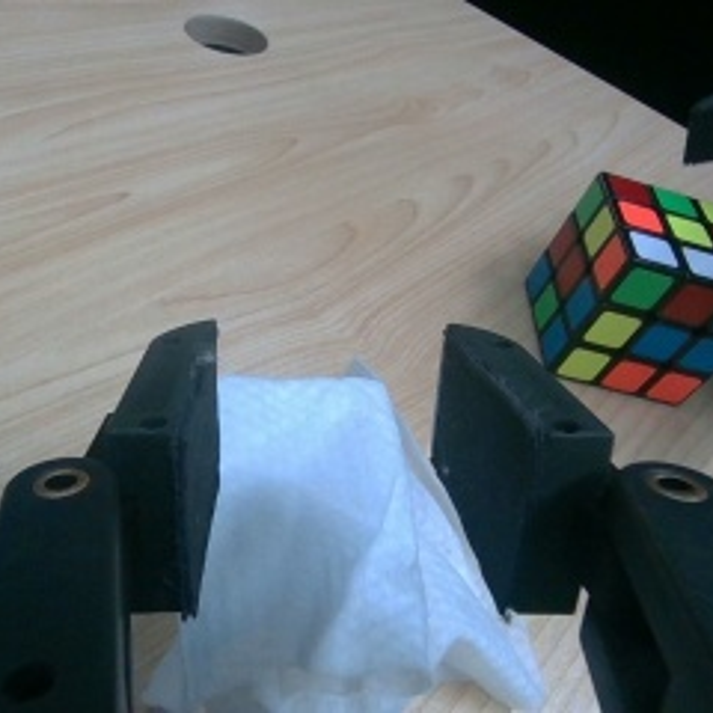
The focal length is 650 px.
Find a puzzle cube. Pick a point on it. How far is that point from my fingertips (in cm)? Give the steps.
Where the fingertips would meet: pixel (325, 400), depth: about 11.4 cm
Puzzle cube: pixel (643, 280), depth: about 20.7 cm
Ahead = object depth - fingertip depth = 20.7 - 11.4 = 9.3 cm
Right of the fingertips: about 11.1 cm
Down from the fingertips: about -3.2 cm
Straight-line distance = sqrt(ahead^2 + right^2 + down^2) = sqrt(9.3^2 + 11.1^2 + (-3.2)^2) = 14.8 cm
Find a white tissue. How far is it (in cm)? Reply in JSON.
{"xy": [352, 571], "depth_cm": 10.4}
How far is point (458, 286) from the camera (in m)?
0.27
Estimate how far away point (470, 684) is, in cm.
16.1
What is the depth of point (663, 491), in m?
0.07
